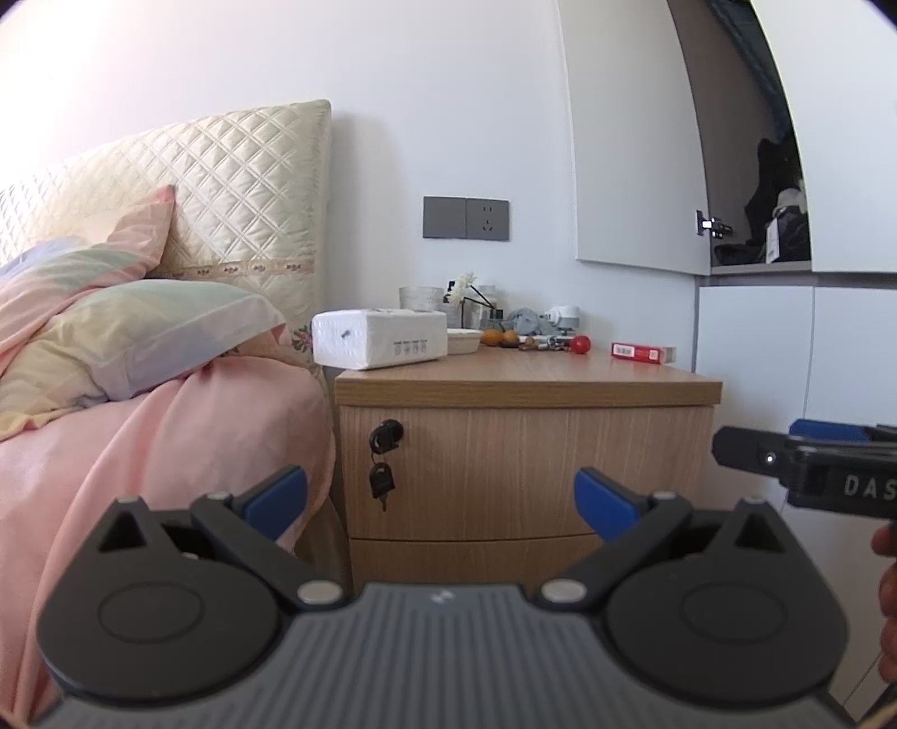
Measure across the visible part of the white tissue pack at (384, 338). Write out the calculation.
True size ~ 15.8 cm
Edge pixels: (312, 340), (447, 338)
Apparent size = sqrt((447 - 312)**2 + (340 - 338)**2) = 135 px
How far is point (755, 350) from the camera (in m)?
0.65
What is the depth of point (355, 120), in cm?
72.9
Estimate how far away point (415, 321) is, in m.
0.45
